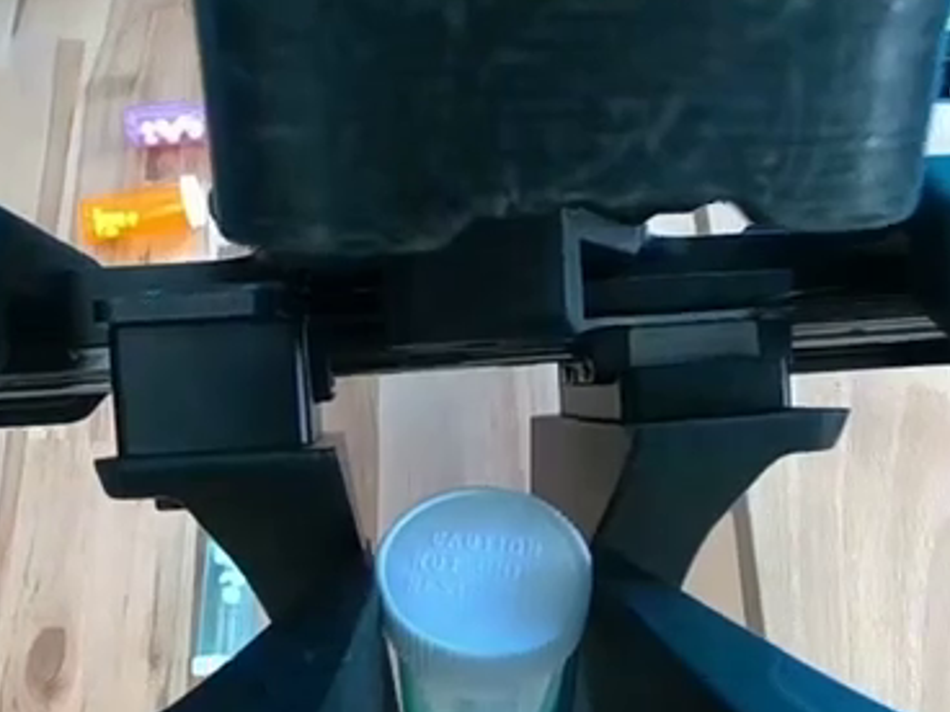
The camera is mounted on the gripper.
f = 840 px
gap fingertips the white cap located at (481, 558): 1.3 cm
